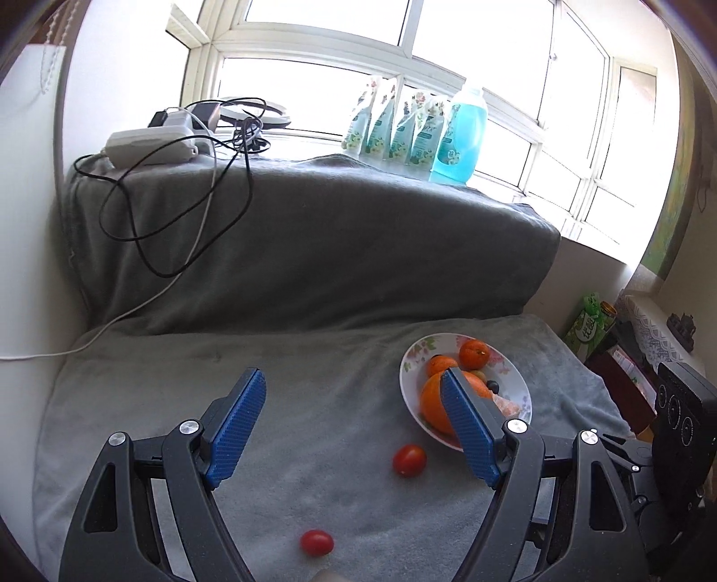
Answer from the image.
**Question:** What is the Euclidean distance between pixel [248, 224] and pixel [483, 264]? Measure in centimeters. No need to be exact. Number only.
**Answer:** 35

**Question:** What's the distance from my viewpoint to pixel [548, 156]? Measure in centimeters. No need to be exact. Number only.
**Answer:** 116

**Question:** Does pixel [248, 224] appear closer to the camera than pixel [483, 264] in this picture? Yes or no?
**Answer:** yes

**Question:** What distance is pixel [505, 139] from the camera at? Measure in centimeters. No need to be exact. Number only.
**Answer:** 108

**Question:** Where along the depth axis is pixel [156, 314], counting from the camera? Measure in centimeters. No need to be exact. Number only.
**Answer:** 30

